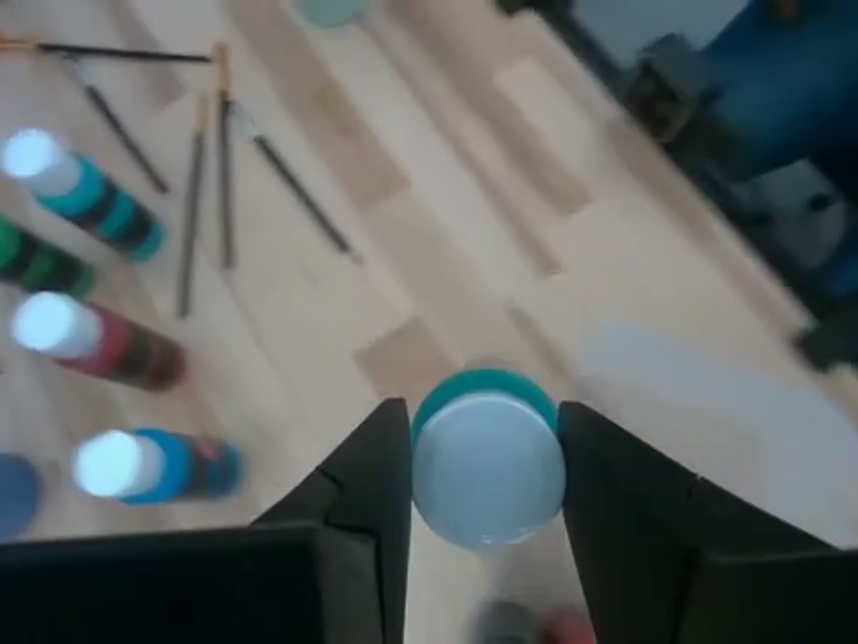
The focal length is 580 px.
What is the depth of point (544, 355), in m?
0.334
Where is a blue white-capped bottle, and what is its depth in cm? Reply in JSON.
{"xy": [79, 194], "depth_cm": 29.5}
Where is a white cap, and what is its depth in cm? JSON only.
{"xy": [54, 328], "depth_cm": 25.0}
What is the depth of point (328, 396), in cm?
33.5
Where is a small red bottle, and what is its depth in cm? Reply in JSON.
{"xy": [99, 346], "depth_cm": 27.0}
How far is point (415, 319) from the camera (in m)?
0.344
